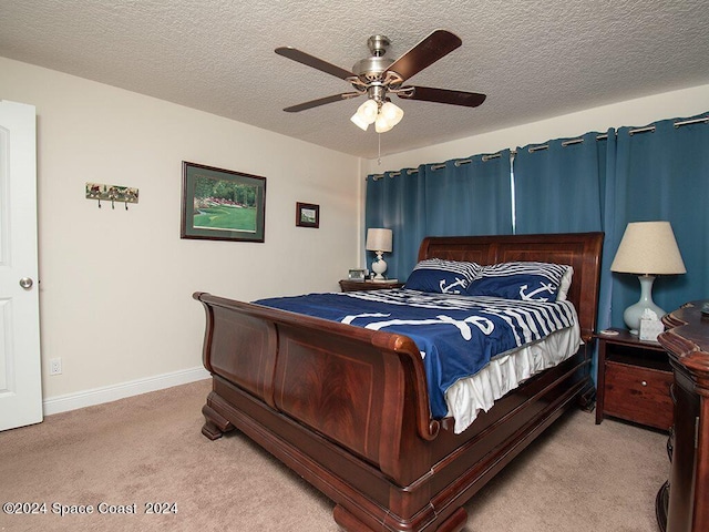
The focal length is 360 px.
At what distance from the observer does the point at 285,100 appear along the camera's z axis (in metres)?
2.98

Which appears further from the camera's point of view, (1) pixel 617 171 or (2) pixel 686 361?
(1) pixel 617 171

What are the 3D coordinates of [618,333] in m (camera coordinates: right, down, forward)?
(1.88, 0.48, 2.60)

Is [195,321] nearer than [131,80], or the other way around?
[131,80]

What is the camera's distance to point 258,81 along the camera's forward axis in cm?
267

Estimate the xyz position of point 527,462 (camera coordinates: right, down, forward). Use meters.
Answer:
(0.98, 1.11, 2.05)

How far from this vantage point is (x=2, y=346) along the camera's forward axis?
2.32 metres

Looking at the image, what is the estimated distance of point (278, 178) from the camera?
3.89 meters

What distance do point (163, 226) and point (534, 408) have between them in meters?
3.08

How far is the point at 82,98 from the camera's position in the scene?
2.67 m

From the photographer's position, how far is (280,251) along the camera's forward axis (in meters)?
3.95

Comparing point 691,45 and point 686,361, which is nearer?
point 686,361

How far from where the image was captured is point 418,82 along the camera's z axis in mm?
2646

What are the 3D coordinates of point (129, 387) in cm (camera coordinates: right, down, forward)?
(-180, 97, 292)

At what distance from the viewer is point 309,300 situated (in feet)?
7.89

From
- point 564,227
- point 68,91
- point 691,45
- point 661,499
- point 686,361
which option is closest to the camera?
point 686,361

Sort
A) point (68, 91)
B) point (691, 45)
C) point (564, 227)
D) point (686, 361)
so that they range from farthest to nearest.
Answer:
point (564, 227), point (68, 91), point (691, 45), point (686, 361)

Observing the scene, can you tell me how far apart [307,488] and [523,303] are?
70.3 inches

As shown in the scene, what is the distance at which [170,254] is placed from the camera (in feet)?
10.3

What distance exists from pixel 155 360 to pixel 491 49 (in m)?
3.39

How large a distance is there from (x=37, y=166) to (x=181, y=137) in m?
1.04

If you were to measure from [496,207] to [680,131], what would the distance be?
1387mm

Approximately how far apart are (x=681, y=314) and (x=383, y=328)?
4.21ft
